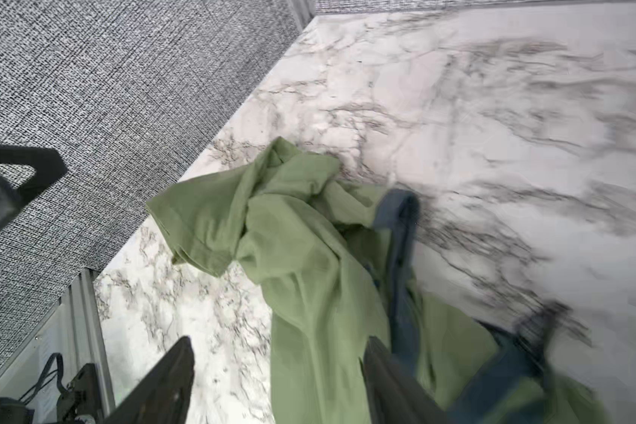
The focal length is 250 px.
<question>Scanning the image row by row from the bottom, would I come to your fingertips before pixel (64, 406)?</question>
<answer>no</answer>
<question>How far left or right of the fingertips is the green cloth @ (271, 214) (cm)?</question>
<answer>left by 0.6 centimetres</answer>
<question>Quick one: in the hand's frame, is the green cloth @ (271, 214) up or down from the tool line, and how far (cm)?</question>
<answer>down by 3.9 centimetres</answer>
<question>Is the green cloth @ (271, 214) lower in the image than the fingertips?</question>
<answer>no</answer>
